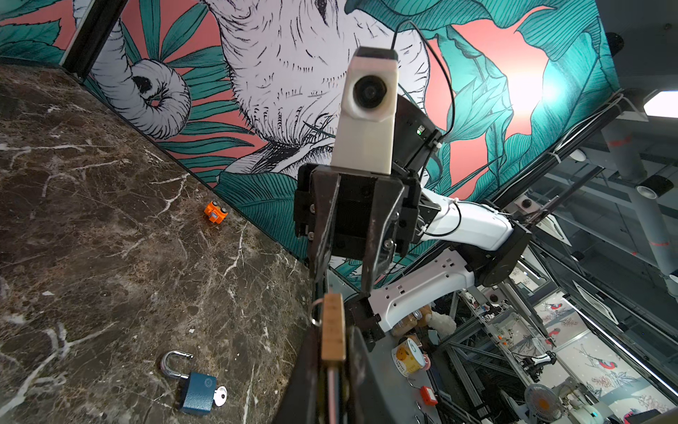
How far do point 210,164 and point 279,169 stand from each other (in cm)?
18.7

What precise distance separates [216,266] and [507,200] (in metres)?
0.818

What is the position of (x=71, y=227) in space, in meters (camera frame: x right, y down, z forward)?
(-0.345, 0.029, 0.314)

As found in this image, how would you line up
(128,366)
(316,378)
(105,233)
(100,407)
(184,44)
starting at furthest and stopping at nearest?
(184,44) > (105,233) > (128,366) > (100,407) > (316,378)

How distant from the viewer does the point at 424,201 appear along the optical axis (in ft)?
1.068

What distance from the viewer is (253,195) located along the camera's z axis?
2.286ft

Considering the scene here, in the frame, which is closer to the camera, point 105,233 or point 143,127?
point 105,233

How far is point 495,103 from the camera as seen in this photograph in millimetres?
633

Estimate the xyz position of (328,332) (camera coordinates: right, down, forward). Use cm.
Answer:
(-0.1, 4.1, 8.1)

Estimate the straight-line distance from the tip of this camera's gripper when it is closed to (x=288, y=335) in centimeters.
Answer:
43.4

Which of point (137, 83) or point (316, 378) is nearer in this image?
point (316, 378)

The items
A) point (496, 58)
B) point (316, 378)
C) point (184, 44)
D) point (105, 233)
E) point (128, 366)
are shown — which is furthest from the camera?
point (496, 58)

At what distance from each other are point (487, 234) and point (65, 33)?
0.889m

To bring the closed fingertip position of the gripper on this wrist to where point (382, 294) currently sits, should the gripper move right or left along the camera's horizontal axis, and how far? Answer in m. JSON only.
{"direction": "right", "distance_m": 0.101}

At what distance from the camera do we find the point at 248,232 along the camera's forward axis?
596mm

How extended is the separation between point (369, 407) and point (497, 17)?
772 millimetres

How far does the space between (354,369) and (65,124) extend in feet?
1.976

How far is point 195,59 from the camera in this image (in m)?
0.564

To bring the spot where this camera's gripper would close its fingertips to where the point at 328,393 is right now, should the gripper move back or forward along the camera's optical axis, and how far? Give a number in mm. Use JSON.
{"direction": "back", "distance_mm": 27}

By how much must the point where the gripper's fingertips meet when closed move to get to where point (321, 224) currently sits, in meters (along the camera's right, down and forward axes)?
(-0.006, -0.040, 0.046)

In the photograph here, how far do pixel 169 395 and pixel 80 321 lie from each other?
4.92 inches

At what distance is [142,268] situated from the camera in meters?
0.348

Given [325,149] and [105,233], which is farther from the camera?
[325,149]

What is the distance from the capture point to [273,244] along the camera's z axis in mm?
647

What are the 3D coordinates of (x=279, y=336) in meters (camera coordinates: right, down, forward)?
(-0.099, 0.236, 0.453)

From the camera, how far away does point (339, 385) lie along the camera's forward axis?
0.070 meters

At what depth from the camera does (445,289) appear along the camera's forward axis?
43.8 cm
